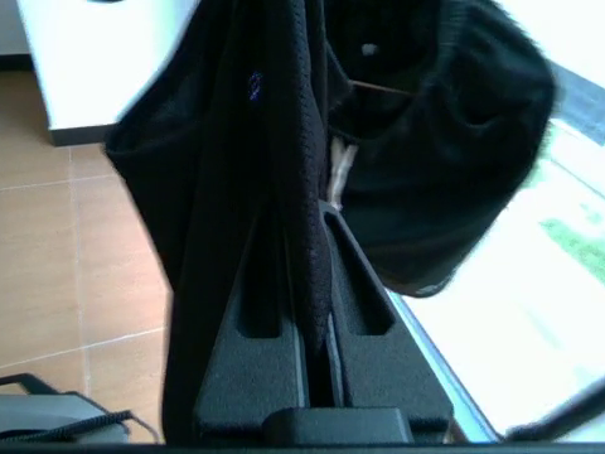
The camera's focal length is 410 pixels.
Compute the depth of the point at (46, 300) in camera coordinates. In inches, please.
The depth is 47.7 inches.
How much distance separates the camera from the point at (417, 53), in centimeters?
It's about 46.2 centimeters away.
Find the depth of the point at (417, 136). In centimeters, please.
Roughly 48.3 centimeters from the viewpoint.
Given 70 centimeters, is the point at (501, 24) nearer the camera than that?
yes
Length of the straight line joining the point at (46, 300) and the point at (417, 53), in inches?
Straight line: 50.2 inches.
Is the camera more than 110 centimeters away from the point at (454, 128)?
no
